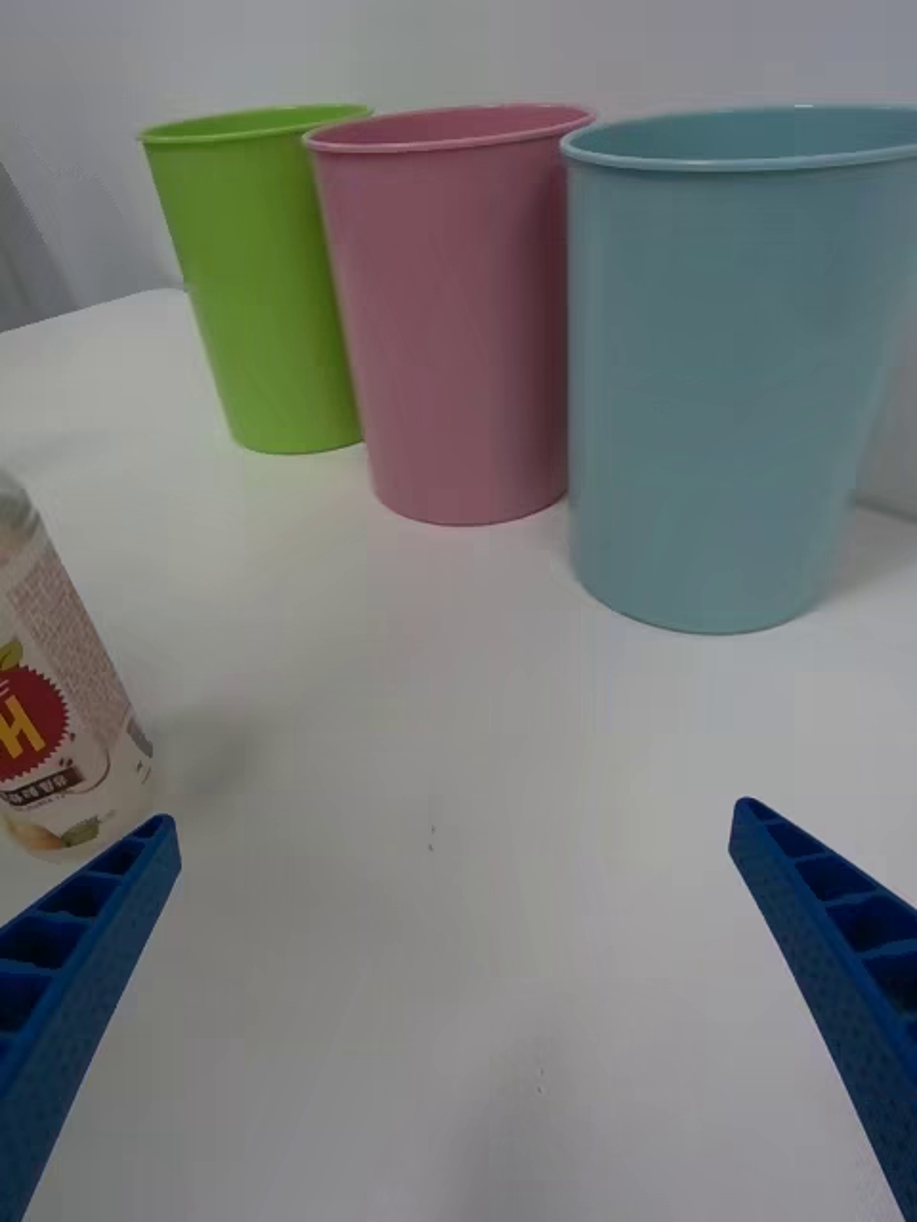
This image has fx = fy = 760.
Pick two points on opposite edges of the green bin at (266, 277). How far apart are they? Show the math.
Actual span ≈ 25.8 cm
Opposite edges: (254, 109), (254, 449)
Span in pixels = 449 − 109 = 340 px
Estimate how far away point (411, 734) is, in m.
0.360
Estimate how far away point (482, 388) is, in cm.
43.9
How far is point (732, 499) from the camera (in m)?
0.341
